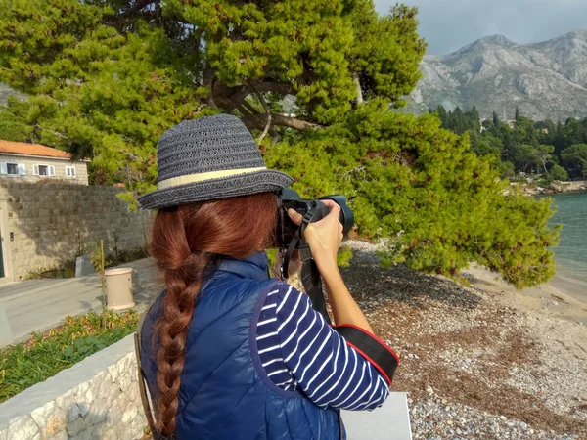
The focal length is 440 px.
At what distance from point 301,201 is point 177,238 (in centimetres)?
35

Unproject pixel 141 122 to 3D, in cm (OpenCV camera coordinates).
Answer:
(-193, -124, 556)

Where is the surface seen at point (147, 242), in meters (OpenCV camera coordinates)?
(-0.37, 0.06, 1.11)

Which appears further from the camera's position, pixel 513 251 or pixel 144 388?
pixel 513 251

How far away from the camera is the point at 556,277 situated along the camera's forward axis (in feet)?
47.4

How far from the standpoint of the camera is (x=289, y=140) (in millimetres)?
8133

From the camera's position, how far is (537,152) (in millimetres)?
66500

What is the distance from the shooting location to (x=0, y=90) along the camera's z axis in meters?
73.0

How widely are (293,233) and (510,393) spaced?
15.8 feet

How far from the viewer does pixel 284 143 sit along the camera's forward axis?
19.0 ft

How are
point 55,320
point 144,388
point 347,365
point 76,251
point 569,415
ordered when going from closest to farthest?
point 347,365 → point 144,388 → point 569,415 → point 55,320 → point 76,251

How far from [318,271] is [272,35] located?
4.97 metres

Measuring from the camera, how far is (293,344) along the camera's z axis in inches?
33.7

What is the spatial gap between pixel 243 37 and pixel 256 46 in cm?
41

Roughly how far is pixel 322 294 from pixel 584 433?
14.3 feet

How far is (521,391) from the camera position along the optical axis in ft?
16.5

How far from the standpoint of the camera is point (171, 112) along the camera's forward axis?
5570mm

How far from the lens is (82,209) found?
35.0 ft

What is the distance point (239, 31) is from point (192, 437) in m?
5.57

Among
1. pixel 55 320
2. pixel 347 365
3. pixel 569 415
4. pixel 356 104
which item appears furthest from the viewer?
pixel 356 104

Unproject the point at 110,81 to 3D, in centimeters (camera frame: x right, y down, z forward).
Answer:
(-232, -175, 552)

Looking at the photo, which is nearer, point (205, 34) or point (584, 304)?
point (205, 34)
